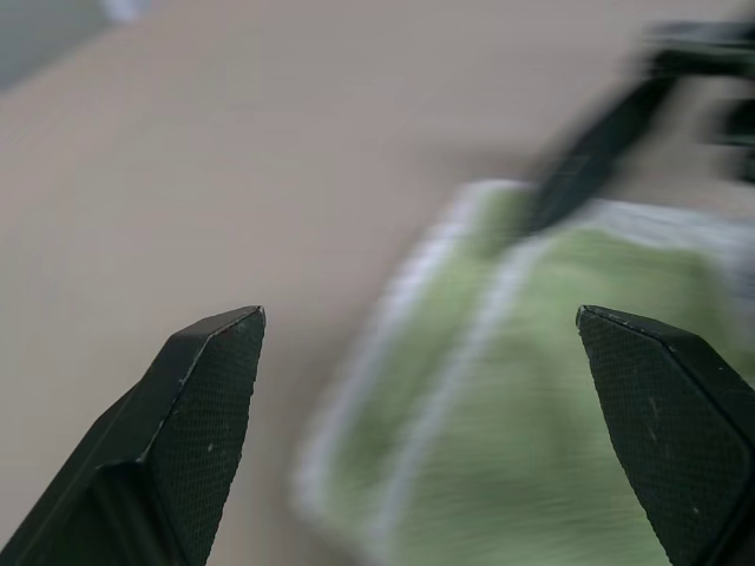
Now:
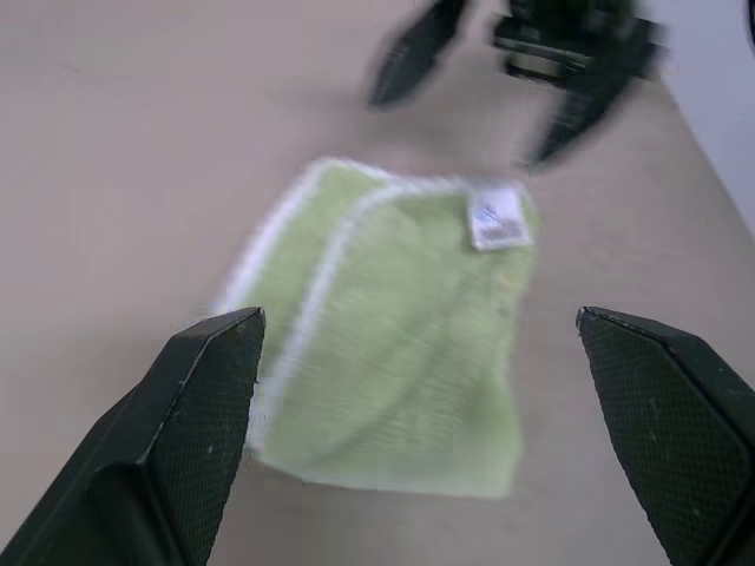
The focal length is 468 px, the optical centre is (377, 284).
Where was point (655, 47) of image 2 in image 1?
out of view
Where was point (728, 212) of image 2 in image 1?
out of view
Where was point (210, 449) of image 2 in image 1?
on the gripper
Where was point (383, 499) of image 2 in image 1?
out of view
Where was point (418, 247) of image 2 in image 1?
hidden
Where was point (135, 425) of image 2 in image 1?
on the gripper
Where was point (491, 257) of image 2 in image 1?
hidden
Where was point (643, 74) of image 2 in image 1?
out of view
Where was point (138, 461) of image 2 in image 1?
on the gripper
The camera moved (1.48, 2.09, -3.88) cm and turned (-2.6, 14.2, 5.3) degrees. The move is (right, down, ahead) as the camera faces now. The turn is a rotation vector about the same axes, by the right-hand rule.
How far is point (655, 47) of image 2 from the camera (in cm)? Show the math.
Match in image 1: out of view, so can't triangulate
Depth ≈ 17.7 cm
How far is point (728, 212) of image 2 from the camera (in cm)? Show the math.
Match in image 1: out of view, so can't triangulate
Depth ≈ 28.5 cm
